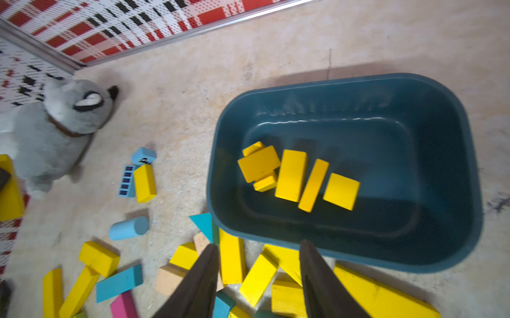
required gripper move to reach the dark teal plastic tub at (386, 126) - 159 millimeters to the right / 21 millimeters up / 151 millimeters forward
the blue cube at (144, 156) distance to camera - 329 millimeters
L/R of the blue cube at (144, 156) w.r.t. gripper - left
